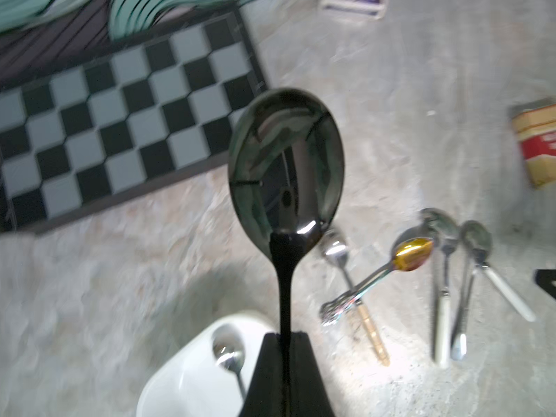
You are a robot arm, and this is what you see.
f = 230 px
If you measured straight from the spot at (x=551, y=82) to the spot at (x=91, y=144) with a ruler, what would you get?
About 64.0 centimetres apart.
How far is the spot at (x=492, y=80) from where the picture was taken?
33.5 centimetres or so.
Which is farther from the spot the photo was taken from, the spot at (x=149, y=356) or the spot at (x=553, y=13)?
I'd go with the spot at (x=553, y=13).
